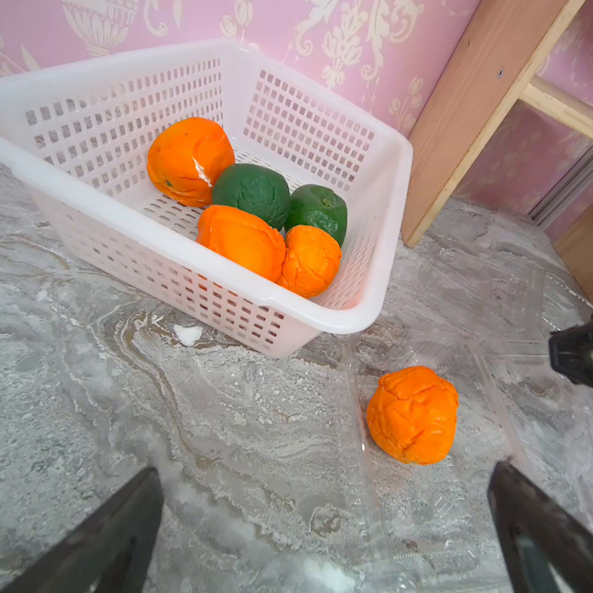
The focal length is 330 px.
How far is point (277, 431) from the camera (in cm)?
24.0
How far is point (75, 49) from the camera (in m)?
0.381
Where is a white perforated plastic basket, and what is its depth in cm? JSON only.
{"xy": [69, 122], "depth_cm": 23.8}
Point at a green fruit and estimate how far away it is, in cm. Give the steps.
Position in the image: (250, 188)
Opposite edges: (218, 177), (289, 206)
Apparent size = sqrt((289 - 218)^2 + (206 - 177)^2) = 77 px
Actual size ≈ 6.5 cm
Depth = focal length * actual size / apparent size = 330 * 6.5 / 77 = 27.9 cm
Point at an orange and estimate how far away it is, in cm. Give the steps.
Position in the image: (415, 402)
Opposite edges: (367, 410), (456, 418)
Apparent size = sqrt((456 - 367)^2 + (418 - 410)^2) = 89 px
Actual size ≈ 6.2 cm
Depth = focal length * actual size / apparent size = 330 * 6.2 / 89 = 23.0 cm
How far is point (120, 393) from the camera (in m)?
0.217
